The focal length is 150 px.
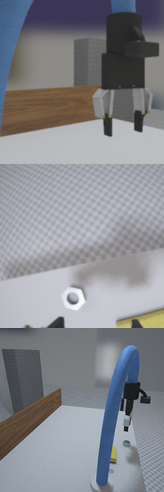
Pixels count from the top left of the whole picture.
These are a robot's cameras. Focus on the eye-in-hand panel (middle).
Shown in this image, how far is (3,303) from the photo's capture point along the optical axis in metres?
0.31

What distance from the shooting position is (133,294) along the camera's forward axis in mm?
263

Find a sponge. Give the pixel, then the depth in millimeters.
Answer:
(149, 323), 222 millimeters

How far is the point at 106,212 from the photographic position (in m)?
1.01

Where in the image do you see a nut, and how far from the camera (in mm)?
(68,301), 271 mm

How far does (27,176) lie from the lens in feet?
3.87

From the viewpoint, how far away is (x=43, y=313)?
0.29 m
